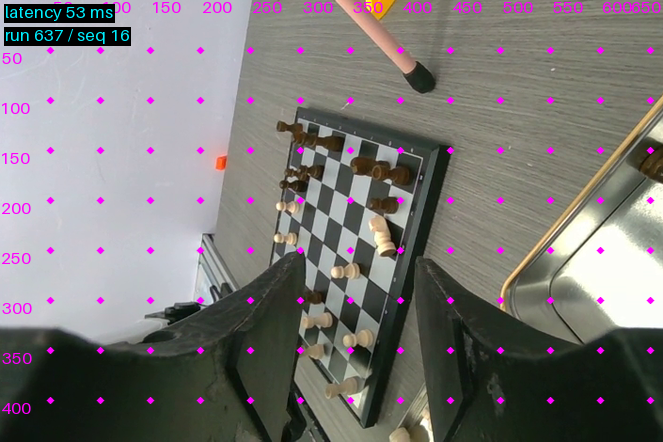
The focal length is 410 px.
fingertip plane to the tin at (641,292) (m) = 0.03
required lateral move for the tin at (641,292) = right
